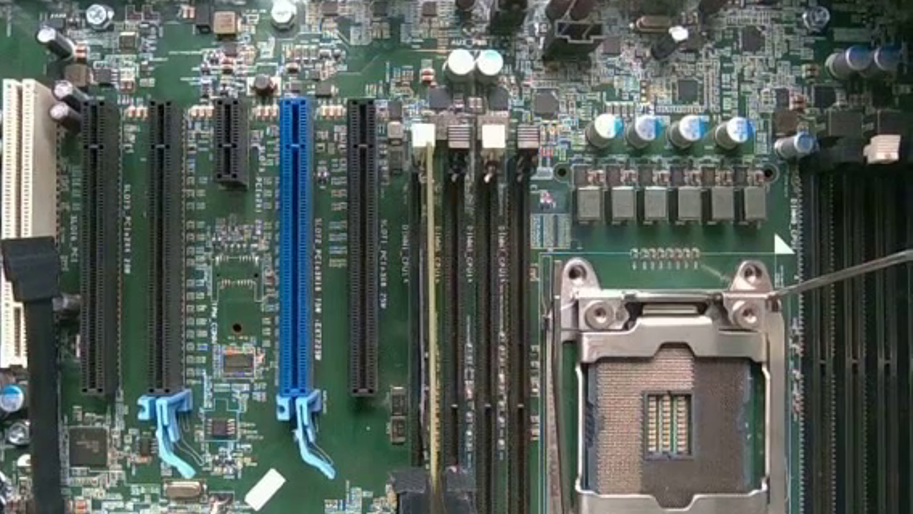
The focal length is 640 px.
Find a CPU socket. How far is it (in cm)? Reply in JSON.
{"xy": [679, 405], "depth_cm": 19.8}
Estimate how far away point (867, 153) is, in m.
0.186
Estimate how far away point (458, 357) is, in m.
0.199
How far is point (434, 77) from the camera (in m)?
0.202
